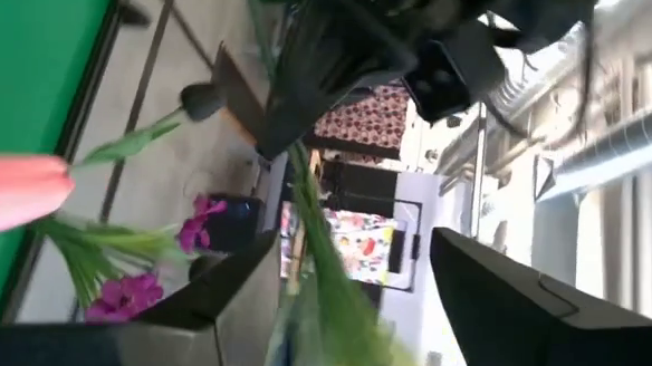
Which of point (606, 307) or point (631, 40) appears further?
point (631, 40)

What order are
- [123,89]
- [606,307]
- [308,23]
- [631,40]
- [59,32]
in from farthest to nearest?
[631,40] > [123,89] > [59,32] > [308,23] > [606,307]

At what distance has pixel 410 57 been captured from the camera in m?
0.17

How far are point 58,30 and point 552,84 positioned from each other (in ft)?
12.24

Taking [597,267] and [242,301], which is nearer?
[242,301]

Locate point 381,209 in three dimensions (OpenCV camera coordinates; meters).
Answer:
(0.653, 0.312, 4.339)

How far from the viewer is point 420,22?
0.17m

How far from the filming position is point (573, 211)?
3131 mm

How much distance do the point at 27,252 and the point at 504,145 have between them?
400.1 cm

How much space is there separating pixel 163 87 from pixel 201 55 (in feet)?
1.64

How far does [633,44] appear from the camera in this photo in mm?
2476

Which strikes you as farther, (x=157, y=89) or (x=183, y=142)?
(x=183, y=142)

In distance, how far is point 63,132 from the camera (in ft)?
1.65

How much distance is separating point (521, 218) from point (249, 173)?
9.185 ft

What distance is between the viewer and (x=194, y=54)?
2.48m

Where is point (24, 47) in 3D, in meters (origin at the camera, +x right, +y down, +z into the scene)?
(-0.370, -0.166, 0.427)

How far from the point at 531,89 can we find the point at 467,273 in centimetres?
395.1

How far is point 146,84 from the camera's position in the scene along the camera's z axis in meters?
2.02

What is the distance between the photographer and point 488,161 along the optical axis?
12.680 ft

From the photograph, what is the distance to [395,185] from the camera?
14.222 feet

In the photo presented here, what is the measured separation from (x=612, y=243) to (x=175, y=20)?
133.70 inches

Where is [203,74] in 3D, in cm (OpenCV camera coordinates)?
(-91.1, -80.9, 265.8)

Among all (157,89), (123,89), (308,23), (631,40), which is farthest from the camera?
(631,40)
